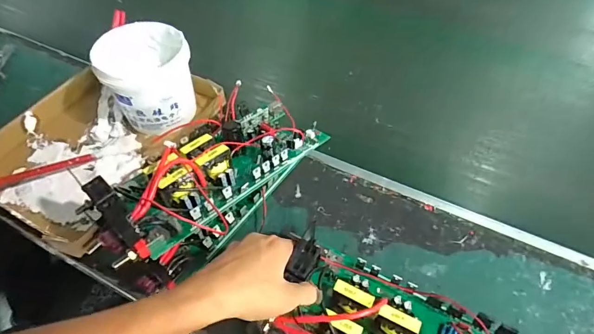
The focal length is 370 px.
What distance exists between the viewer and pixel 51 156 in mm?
538

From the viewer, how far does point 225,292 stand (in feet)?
1.015

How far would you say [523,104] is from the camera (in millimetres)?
1396

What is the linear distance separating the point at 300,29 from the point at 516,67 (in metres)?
0.955

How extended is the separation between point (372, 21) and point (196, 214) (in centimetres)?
65.6

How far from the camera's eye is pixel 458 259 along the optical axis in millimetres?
441

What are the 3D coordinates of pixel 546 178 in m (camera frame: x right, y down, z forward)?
(1.206, 0.055, 1.778)

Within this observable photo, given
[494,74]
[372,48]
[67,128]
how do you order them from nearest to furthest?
[67,128], [372,48], [494,74]

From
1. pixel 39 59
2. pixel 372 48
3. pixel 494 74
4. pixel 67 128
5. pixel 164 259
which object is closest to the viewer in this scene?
pixel 164 259

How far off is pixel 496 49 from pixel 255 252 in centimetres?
137.4

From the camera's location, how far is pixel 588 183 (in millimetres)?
1588

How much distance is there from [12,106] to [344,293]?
623 millimetres

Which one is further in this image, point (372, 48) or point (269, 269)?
point (372, 48)

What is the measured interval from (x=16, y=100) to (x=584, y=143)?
1.926m

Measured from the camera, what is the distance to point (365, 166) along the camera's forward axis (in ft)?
3.073

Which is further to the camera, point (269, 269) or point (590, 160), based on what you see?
point (590, 160)

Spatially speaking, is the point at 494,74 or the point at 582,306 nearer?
the point at 582,306

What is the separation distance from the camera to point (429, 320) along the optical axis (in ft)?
1.299

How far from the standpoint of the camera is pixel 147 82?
1.613 feet

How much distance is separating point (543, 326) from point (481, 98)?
4.213 ft

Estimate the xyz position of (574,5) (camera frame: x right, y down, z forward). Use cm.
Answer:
(82.9, -48.2, 110.1)

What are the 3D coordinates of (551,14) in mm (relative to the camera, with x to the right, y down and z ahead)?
(793, -476, 1149)

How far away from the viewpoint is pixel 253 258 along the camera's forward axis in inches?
13.02
